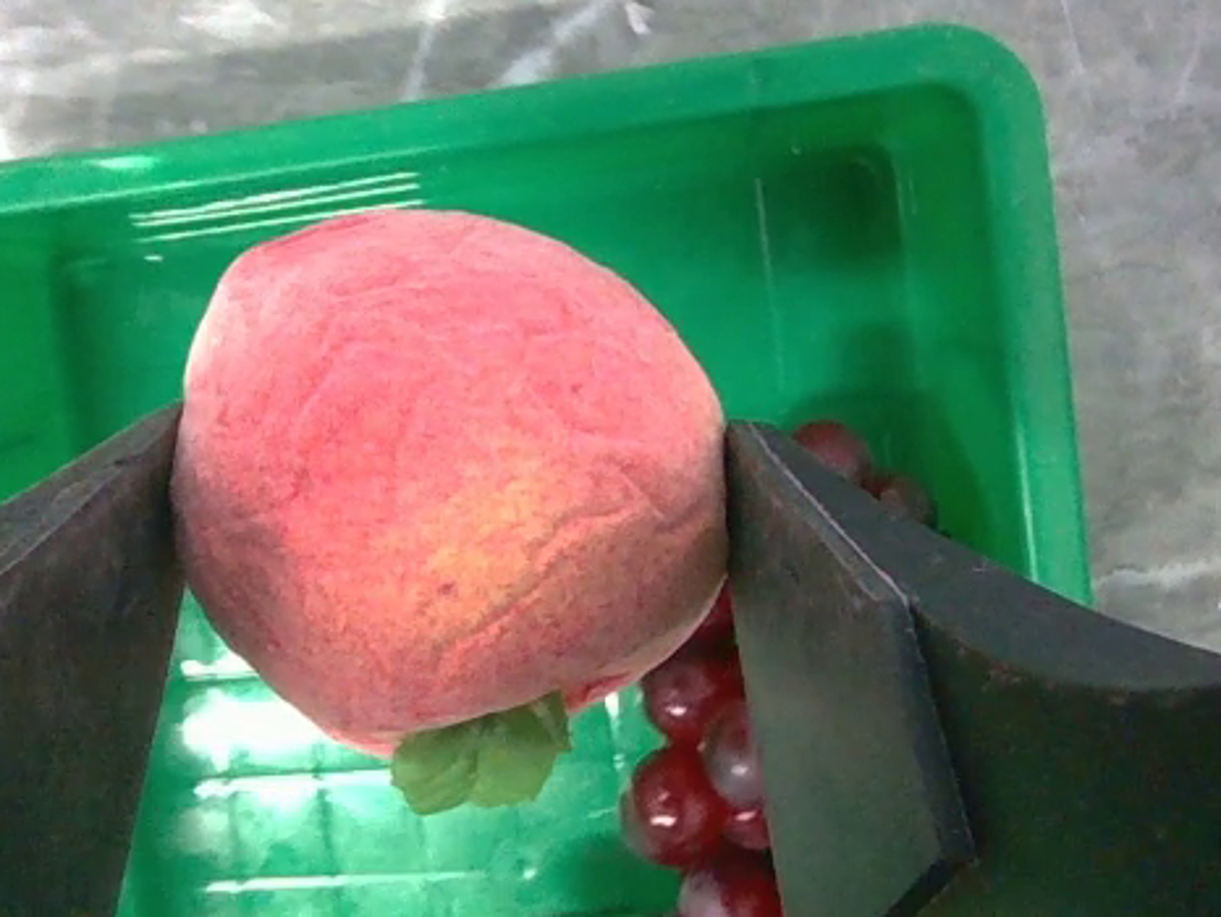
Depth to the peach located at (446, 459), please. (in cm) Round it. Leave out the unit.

12

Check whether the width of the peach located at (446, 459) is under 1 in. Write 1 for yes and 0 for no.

0

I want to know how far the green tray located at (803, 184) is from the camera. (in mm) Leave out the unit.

270

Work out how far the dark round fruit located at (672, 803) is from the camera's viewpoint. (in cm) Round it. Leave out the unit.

23

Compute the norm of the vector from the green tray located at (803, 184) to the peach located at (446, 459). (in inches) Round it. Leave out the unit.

7

